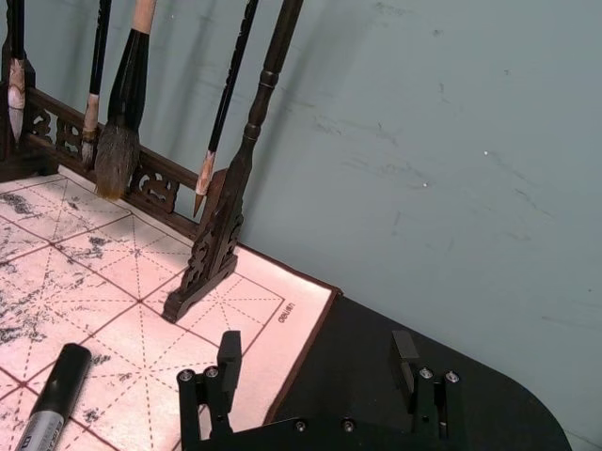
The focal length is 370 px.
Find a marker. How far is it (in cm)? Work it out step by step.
Location: (52, 398)
Edge pixels: (39, 394), (73, 409)
Apparent size = sqrt((73 - 39)^2 + (409 - 394)^2) = 37 px
Real size: about 2.0 cm
Distance = focal length * real size / apparent size = 370 * 2.0 / 37 = 20.0 cm
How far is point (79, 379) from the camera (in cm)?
22.8
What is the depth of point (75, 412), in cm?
22.3
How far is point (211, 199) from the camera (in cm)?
30.8
